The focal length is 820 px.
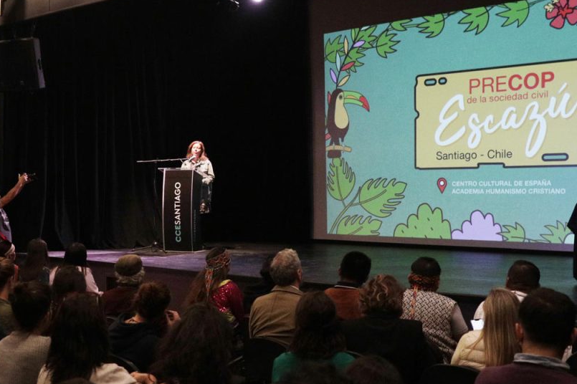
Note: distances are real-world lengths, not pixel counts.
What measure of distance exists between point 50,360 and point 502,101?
23.0ft

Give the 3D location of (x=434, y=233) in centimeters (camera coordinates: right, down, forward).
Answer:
(162, 47, 946)

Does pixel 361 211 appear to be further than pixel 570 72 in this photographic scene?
Yes

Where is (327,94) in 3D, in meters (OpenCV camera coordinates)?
(0.48, -1.21, 10.48)

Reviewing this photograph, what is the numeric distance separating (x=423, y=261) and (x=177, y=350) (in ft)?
7.17

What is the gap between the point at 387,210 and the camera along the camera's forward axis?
9.89m

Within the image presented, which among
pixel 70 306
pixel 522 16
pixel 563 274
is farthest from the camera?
pixel 522 16

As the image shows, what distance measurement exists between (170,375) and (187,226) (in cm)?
744

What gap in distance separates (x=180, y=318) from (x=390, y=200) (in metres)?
7.56

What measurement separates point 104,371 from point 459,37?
736 centimetres

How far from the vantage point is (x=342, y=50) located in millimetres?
10288

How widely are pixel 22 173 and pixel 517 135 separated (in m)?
6.31

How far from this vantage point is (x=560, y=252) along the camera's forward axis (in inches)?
339

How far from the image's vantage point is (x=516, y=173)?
28.6 feet

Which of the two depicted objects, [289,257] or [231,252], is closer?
[289,257]

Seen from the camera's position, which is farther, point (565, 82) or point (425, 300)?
point (565, 82)

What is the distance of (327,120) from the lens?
34.5 ft

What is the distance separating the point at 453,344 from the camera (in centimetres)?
408

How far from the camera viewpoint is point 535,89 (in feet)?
28.2

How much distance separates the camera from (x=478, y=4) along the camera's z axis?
29.8 ft

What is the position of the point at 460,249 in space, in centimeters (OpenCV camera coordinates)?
(188, 65, 932)

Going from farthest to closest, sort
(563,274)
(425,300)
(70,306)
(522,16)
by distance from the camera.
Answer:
(522,16) → (563,274) → (425,300) → (70,306)

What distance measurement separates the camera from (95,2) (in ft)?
30.6
